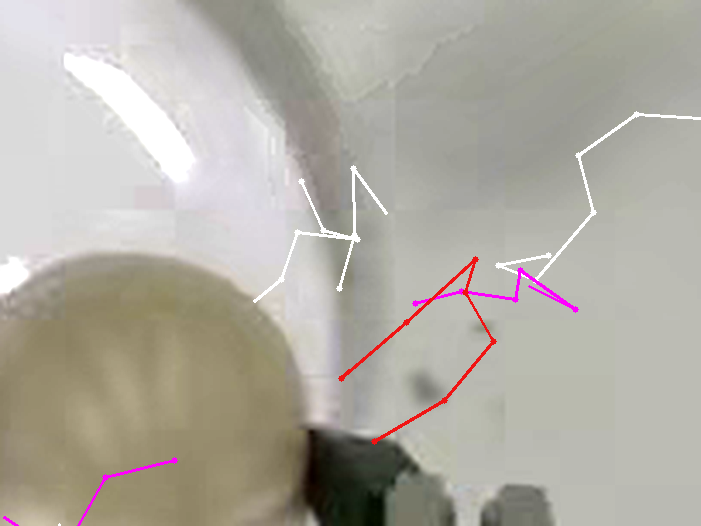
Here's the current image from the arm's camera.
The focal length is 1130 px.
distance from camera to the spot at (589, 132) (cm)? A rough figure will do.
43 centimetres.
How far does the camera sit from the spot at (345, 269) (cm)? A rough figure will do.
42 centimetres.
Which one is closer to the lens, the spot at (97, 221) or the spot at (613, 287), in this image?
The spot at (97, 221).
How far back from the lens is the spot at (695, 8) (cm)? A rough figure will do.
43 centimetres.
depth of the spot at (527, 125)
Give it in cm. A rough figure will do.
42 centimetres.
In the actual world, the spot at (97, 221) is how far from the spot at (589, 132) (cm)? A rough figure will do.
18 centimetres.
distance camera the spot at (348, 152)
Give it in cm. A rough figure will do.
40 centimetres.
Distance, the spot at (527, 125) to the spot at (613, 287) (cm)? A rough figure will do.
7 centimetres.
